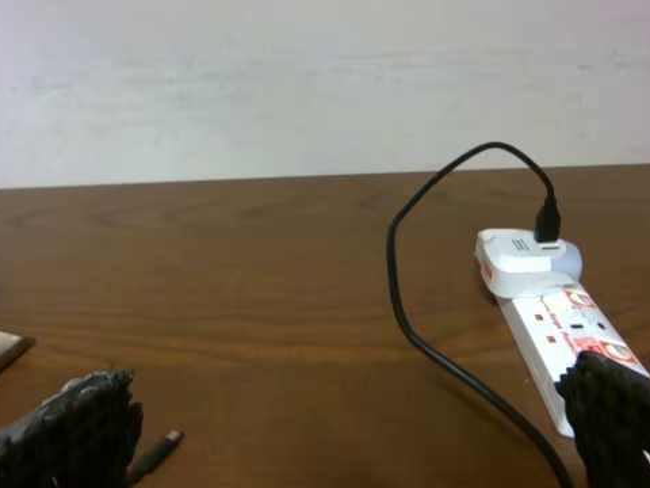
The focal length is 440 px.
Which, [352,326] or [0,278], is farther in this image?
[0,278]

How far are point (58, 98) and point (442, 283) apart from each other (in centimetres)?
54.1

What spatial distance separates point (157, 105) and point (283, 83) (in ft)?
0.56

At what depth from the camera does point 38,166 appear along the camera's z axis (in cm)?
63.3

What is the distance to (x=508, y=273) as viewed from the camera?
31.4cm

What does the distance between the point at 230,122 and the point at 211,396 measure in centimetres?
38.8

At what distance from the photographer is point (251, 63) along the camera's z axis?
1.767 feet

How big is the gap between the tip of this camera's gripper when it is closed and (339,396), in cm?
20.8

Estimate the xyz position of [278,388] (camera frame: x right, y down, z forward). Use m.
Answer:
(-0.032, 0.099, 0.302)

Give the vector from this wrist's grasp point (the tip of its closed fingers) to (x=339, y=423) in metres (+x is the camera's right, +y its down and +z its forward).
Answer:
(0.007, 0.078, 0.180)

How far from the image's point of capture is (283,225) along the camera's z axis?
0.50 m

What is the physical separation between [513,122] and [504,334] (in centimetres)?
33.5

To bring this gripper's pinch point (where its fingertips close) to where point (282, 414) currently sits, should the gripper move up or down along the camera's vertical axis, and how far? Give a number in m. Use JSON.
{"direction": "down", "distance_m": 0.075}

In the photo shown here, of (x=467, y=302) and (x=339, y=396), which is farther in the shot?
(x=467, y=302)

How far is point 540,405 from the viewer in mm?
273

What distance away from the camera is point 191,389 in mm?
307

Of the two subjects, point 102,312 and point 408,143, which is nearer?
point 102,312

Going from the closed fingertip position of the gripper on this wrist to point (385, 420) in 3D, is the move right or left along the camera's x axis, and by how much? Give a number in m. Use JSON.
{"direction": "right", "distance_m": 0.036}

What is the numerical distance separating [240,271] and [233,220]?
0.11 m

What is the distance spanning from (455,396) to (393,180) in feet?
1.14

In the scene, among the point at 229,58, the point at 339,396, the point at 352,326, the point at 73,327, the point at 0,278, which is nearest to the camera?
the point at 339,396

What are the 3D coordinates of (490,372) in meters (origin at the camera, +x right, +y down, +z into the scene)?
(0.114, 0.088, 0.299)

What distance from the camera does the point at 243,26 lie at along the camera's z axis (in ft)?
1.70

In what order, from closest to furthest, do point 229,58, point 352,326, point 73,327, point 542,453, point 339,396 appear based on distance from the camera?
point 542,453 → point 339,396 → point 352,326 → point 73,327 → point 229,58

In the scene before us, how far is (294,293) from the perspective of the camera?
39.1cm

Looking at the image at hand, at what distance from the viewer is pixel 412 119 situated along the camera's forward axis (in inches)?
22.12

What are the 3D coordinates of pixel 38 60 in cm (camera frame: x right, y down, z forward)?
(-36.1, -23.2, 55.6)
